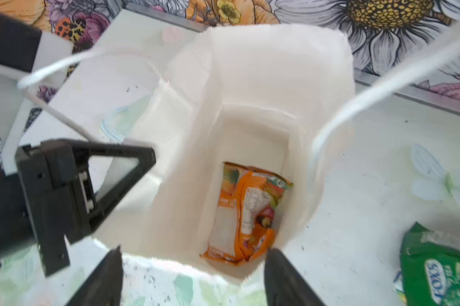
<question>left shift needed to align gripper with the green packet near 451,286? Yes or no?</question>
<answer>no</answer>
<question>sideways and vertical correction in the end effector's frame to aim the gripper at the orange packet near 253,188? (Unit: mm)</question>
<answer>Move the gripper 92 millimetres to the right and 162 millimetres down.</answer>
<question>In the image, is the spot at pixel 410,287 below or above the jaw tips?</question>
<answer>The spot at pixel 410,287 appears below the jaw tips in the image.</answer>
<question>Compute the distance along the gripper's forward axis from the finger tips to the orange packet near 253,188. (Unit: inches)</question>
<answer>The orange packet near 253,188: 8.8 inches.</answer>
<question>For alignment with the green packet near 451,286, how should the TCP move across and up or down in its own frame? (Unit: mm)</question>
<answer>In the gripper frame, pointing the fingers straight at the green packet near 451,286 calls for a shift of 294 millimetres to the right and 193 millimetres down.</answer>
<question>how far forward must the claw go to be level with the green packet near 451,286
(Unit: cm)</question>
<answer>10.7 centimetres in the pointing direction.</answer>
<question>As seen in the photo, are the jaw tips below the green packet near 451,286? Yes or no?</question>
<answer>No.</answer>
